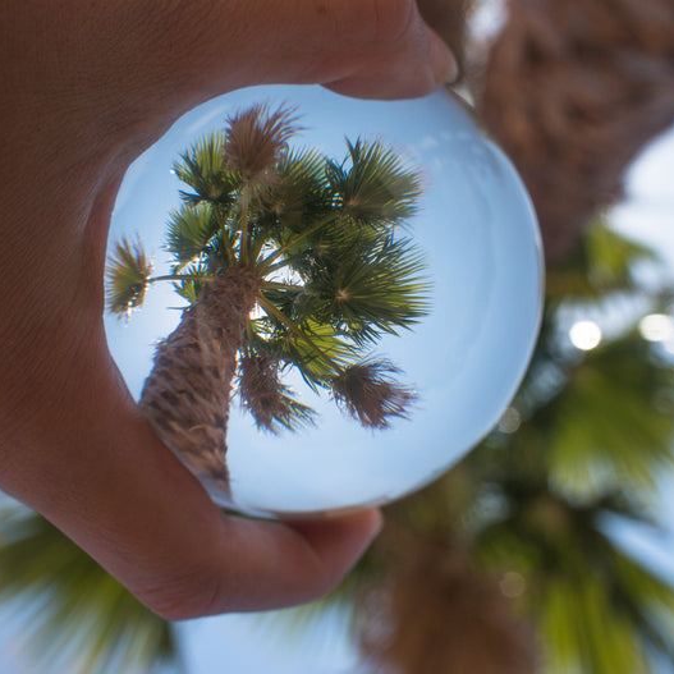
required jaw opening for the crystal sphere	79 mm.
viewer distance to the crystal sphere	177 mm.
